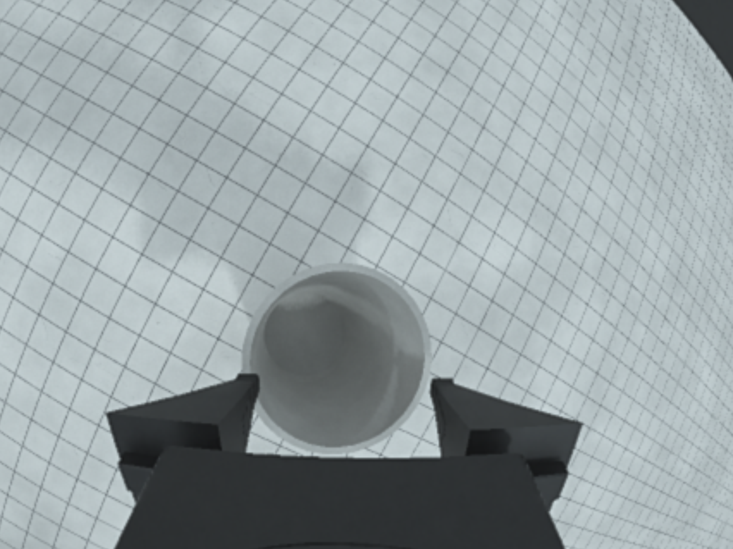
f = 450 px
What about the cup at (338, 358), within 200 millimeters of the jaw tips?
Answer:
yes
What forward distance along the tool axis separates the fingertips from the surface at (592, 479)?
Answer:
108 millimeters
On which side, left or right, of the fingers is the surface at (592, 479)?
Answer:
right
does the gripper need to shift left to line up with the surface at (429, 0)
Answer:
no
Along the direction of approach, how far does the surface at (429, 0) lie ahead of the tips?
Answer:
186 millimeters
